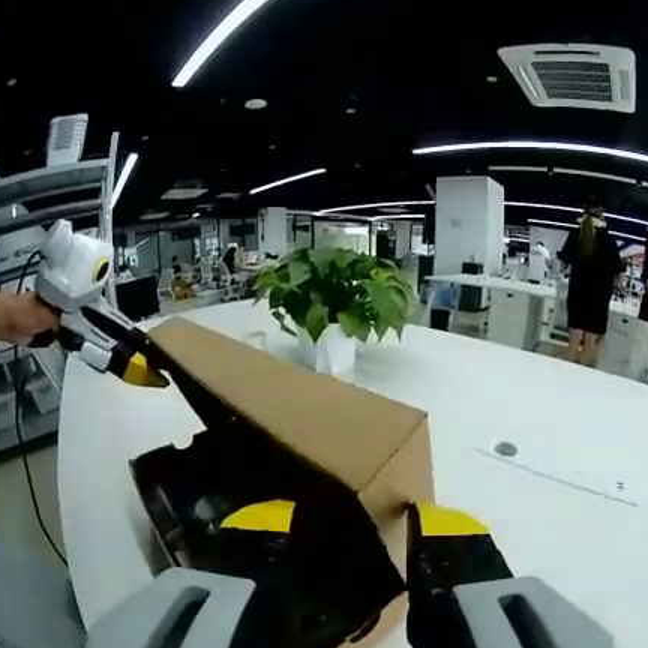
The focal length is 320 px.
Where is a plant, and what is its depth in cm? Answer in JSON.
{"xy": [326, 285], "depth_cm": 65.2}
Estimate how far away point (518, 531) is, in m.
0.297
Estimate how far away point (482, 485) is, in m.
0.386
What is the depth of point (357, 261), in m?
0.675
